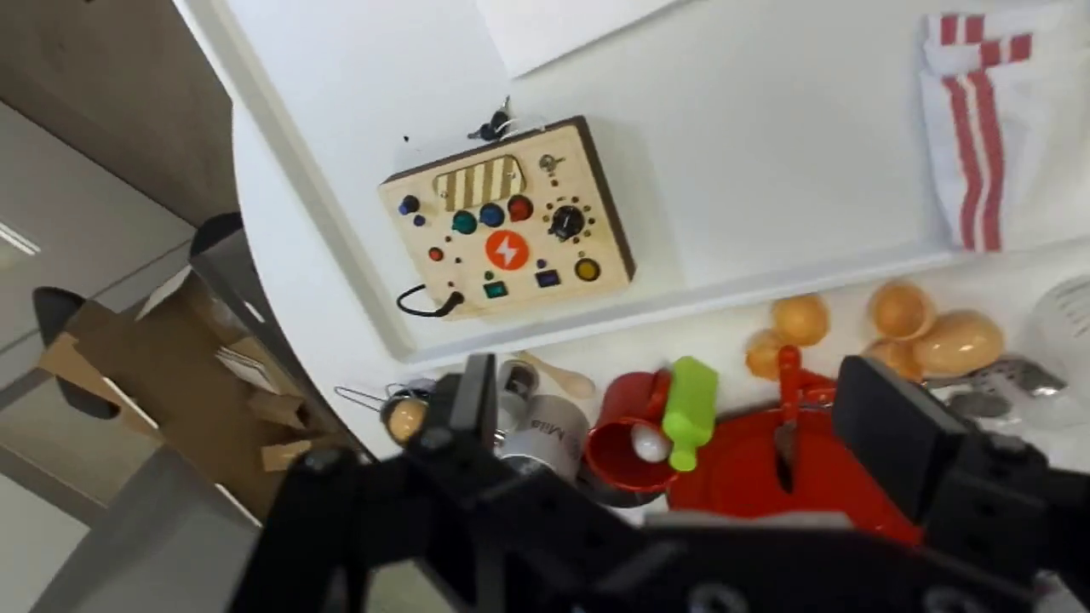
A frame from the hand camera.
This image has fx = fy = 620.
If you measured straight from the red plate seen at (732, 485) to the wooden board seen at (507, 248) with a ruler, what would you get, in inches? I get 11.5 inches.
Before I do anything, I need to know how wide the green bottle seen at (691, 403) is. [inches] I'd say 1.8 inches.
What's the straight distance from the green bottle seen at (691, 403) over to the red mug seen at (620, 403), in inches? 2.8 inches or so.
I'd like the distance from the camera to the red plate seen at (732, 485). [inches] Roughly 22.0 inches from the viewpoint.
